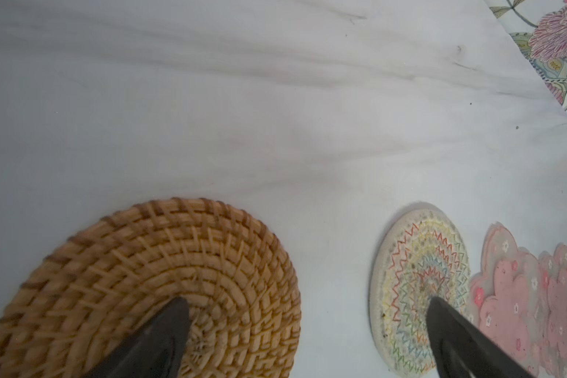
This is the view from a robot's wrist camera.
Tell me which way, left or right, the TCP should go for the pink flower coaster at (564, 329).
right
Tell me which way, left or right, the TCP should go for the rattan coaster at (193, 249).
left
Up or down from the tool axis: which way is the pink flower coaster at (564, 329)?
down
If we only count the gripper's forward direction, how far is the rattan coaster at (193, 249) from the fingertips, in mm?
approximately 18 mm
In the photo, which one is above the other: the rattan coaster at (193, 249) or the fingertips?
the rattan coaster at (193, 249)
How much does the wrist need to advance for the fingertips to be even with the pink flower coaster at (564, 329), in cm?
approximately 12.8 cm
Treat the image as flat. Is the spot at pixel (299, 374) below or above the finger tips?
below
